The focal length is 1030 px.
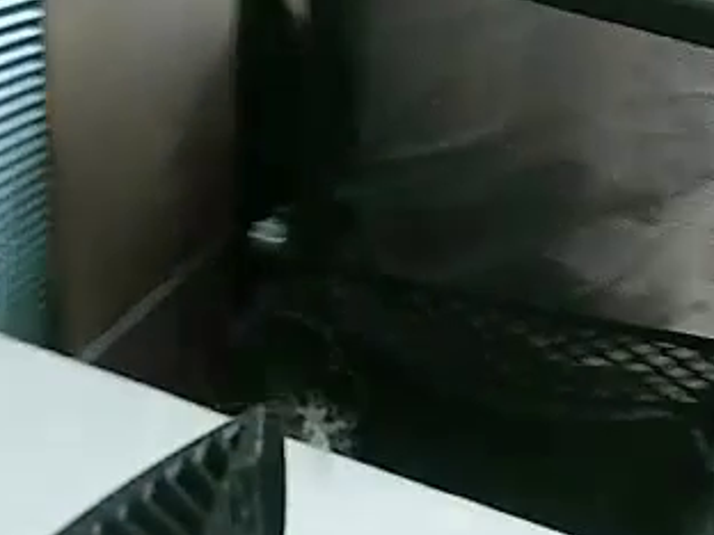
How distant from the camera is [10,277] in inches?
48.17

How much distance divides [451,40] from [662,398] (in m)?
0.314

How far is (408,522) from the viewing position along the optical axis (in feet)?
1.683

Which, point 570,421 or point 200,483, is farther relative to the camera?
point 570,421

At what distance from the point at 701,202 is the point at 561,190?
3.89 inches

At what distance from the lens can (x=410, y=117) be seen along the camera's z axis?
748mm

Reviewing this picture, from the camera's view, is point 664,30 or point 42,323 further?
point 42,323

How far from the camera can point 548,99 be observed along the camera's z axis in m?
0.705

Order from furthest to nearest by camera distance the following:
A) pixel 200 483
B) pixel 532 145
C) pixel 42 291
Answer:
pixel 42 291, pixel 532 145, pixel 200 483

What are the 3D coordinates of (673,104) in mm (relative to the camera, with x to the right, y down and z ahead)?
(211, -109, 689)

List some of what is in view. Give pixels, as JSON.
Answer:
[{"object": "black mesh chair", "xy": [522, 355]}]

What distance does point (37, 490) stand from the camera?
0.487 metres

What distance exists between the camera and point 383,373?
825 mm

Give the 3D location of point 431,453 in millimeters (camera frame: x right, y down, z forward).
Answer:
(61, 153, 843)

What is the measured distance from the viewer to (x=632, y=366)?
777 mm

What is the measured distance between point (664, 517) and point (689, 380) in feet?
0.414

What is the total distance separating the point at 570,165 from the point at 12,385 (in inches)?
15.68

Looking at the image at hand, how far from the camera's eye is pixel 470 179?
2.475 feet
